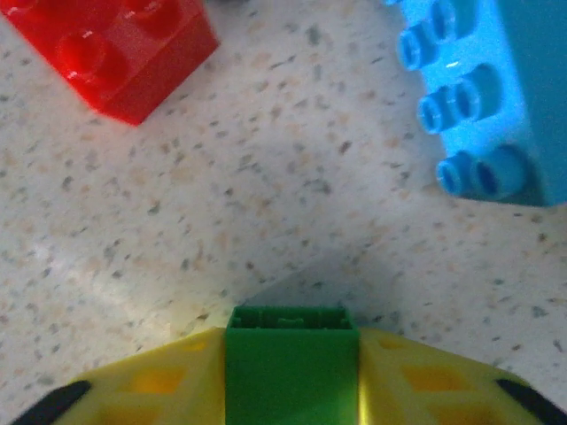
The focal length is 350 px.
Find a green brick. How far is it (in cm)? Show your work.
Location: (291, 350)
Edge pixels: (225, 365), (358, 365)
Apparent size = 358 - 225 = 133 px
Actual size: about 3.1 cm
Depth = focal length * actual size / apparent size = 350 * 3.1 / 133 = 8.2 cm
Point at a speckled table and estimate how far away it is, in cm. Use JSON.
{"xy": [266, 186], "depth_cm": 9.2}
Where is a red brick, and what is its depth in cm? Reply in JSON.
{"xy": [115, 53], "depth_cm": 6.8}
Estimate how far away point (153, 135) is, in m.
0.090
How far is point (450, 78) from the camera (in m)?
0.077
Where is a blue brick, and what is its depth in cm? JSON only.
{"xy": [496, 97], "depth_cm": 6.4}
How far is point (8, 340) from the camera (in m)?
0.096
